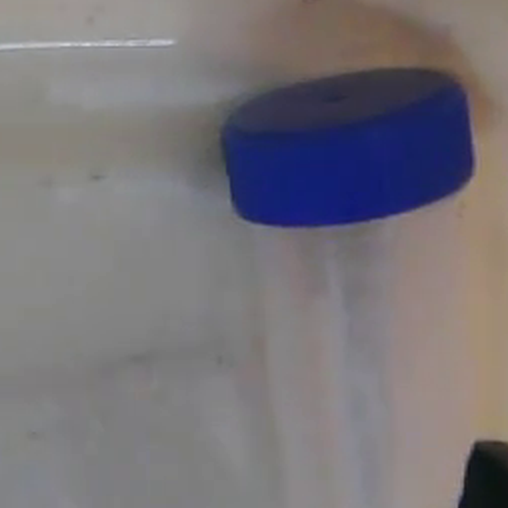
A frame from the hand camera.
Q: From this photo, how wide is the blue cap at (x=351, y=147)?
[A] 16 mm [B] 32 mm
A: B
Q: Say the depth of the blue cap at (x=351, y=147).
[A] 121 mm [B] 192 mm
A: A
